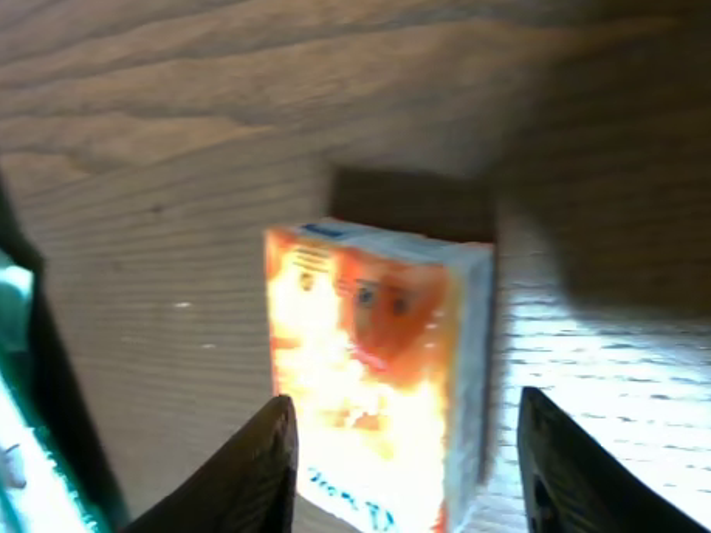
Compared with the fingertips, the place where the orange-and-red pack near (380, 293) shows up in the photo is higher.
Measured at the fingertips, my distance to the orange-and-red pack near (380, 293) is 28 mm.
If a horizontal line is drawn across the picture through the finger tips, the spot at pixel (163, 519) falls below it.
